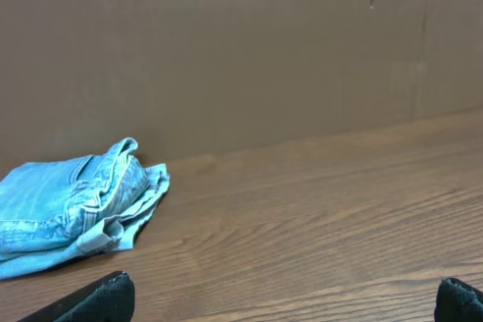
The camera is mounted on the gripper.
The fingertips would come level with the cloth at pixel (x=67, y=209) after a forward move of 28 centimeters.
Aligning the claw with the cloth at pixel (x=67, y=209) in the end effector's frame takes 29 centimeters to the left and 15 centimeters down.
